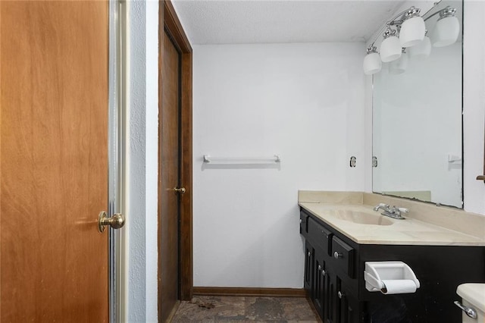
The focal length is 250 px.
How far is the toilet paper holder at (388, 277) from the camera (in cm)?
104.6
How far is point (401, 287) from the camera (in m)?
0.96
